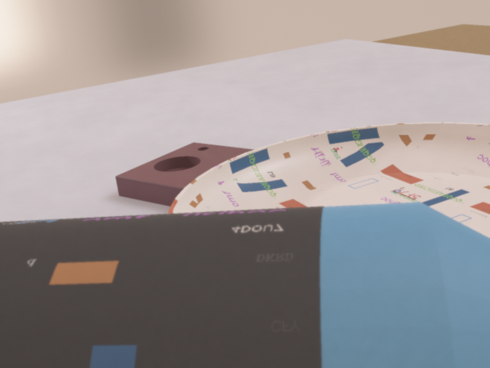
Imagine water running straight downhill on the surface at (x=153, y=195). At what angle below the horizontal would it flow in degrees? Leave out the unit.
90

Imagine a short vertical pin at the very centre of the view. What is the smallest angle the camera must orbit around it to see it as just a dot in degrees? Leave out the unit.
70

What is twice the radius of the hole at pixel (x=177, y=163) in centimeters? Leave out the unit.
2.5

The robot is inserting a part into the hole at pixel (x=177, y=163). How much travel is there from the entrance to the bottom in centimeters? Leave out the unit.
0.6

